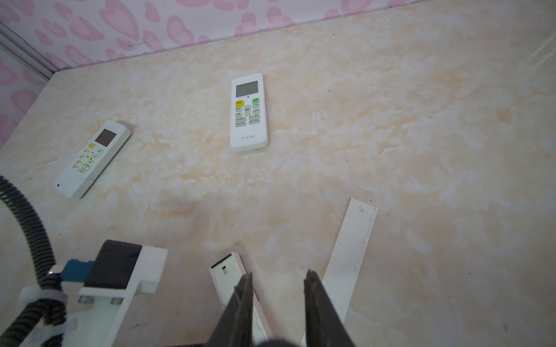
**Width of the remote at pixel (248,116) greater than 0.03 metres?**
Yes

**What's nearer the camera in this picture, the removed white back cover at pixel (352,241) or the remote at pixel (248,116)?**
The removed white back cover is nearer.

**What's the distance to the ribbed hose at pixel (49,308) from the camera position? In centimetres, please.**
Depth: 12.0 centimetres.

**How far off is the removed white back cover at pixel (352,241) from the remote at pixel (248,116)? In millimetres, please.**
About 208 millimetres.

